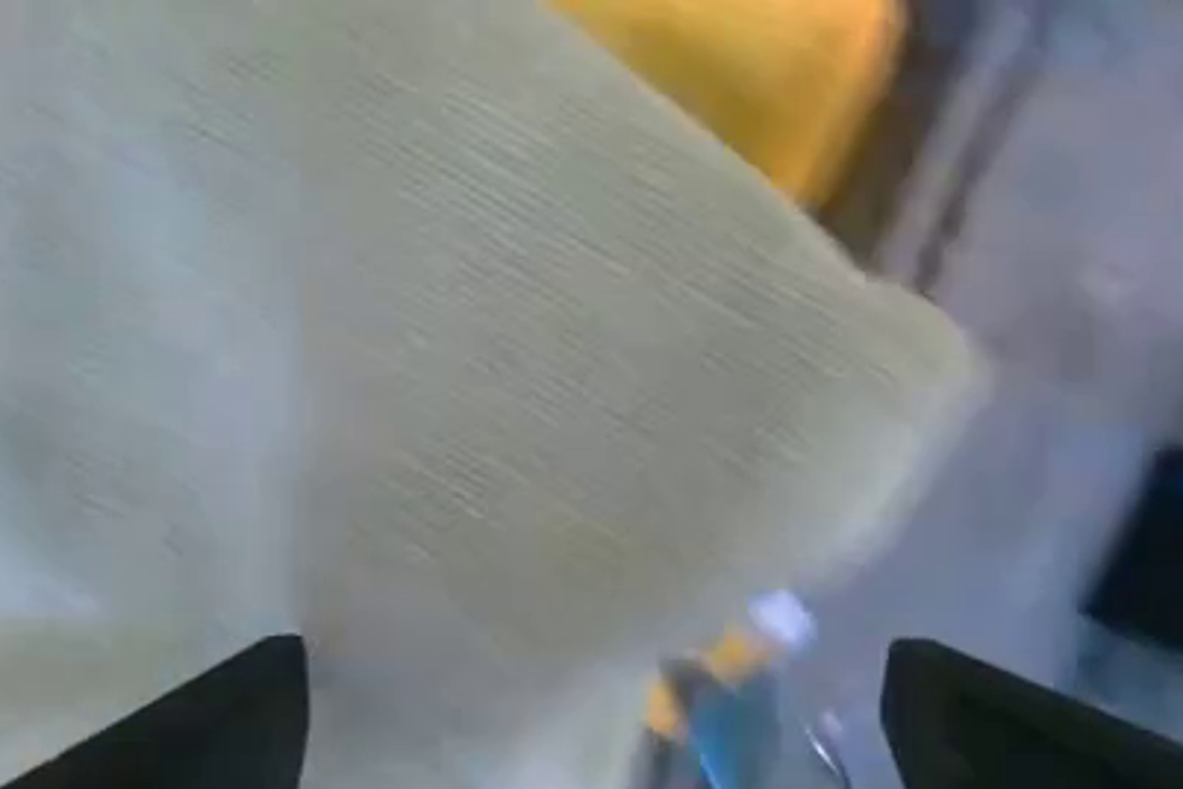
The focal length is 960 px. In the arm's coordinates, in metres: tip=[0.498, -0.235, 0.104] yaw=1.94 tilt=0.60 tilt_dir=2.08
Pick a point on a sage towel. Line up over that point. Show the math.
Sage towel: pixel (342, 443)
Where the gripper would land: (471, 630)
Gap right in the image ~ -0.013 m
Gap up in the image ~ 0.024 m
Image right, in the arm's axes = (cos(yaw), sin(yaw)) = (cos(1.94), sin(1.94)) = (-0.361, 0.933)
Image up, in the arm's axes = (-sin(yaw), cos(yaw)) = (-0.933, -0.361)
Move = gap right * image right + gap up * image up = -0.013 * (-0.361, 0.933) + 0.024 * (-0.933, -0.361) = (-0.018, -0.021) m
New position = tip + move = (0.498, -0.235) + (-0.018, -0.021) = (0.480, -0.256) m
Length of the move = sqrt((-0.018)**2 + (-0.021)**2) = 0.028 m
Lined up before moving (within 0.02 m)? 0.028 >= 0.02, so no
